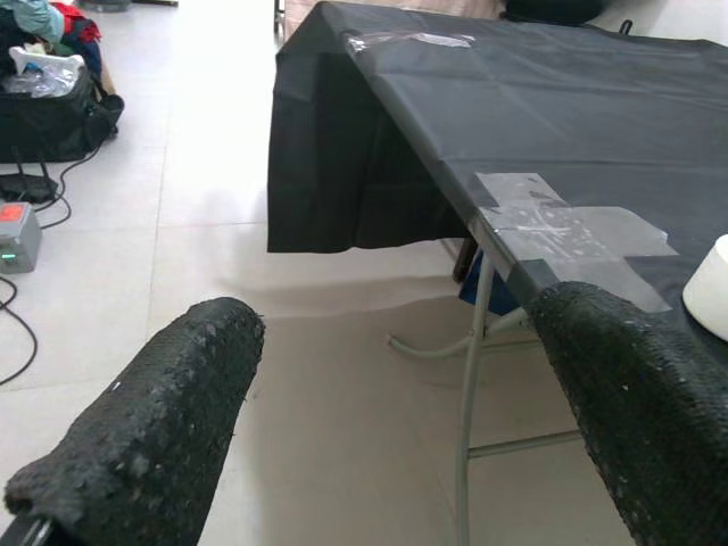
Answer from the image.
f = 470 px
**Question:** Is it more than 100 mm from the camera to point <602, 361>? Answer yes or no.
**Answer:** No

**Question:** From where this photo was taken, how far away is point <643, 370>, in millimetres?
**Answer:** Roughly 69 mm from the viewpoint.

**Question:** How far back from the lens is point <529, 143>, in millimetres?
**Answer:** Close to 403 mm.

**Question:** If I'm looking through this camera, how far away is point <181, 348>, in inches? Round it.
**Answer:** Depth: 3 in.

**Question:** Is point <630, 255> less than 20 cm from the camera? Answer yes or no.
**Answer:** No

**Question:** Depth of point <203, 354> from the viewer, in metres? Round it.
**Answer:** I'd say 0.07 m.

